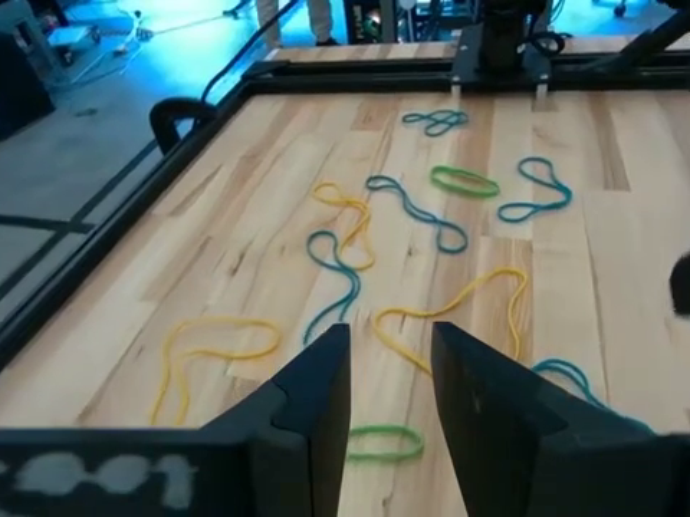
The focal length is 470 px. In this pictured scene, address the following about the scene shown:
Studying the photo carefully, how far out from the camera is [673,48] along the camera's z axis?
0.603 meters

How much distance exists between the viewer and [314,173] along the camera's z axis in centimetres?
52.9

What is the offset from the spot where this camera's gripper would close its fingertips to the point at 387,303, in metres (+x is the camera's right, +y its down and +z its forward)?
(0.022, 0.016, 0.260)

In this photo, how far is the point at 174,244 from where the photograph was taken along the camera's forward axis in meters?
0.466

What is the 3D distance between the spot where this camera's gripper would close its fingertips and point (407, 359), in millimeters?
228

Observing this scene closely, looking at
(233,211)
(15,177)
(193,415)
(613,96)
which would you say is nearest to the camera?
(193,415)

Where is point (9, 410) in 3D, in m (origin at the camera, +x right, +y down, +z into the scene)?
(-0.249, 0.113, 0.345)

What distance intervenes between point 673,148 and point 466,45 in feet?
1.054

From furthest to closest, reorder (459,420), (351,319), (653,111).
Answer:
(653,111)
(351,319)
(459,420)

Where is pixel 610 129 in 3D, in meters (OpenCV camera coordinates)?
(0.294, -0.142, 0.508)

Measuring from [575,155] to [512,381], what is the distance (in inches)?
18.76

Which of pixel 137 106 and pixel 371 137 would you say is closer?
pixel 371 137

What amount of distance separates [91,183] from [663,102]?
2.522 m

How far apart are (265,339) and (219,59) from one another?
3.629 meters

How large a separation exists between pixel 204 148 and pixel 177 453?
0.617m

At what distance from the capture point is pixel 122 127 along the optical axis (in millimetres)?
2871

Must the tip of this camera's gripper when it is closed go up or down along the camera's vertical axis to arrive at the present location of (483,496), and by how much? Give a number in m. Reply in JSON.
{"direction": "down", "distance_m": 0.019}

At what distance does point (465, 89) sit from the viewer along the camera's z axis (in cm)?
61.4

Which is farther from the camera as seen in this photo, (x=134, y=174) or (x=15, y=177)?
(x=15, y=177)

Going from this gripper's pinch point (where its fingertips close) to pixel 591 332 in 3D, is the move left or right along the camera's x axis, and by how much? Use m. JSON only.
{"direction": "right", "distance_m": 0.162}

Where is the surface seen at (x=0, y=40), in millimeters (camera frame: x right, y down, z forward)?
(-2115, -1338, 2879)

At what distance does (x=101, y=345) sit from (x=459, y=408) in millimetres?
369

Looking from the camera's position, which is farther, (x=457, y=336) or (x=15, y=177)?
(x=15, y=177)

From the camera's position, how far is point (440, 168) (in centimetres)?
49.7

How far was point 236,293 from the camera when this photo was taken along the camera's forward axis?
401 mm

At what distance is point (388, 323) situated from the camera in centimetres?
35.4

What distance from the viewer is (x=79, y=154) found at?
2.667 m
